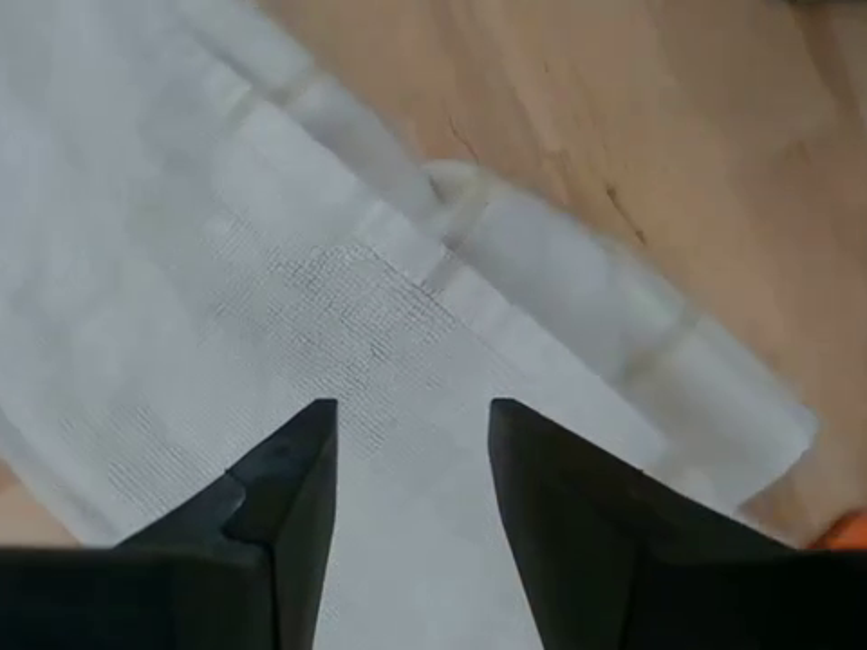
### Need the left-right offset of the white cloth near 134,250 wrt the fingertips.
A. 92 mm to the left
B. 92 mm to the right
A

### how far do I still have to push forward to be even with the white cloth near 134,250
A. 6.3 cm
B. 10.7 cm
B

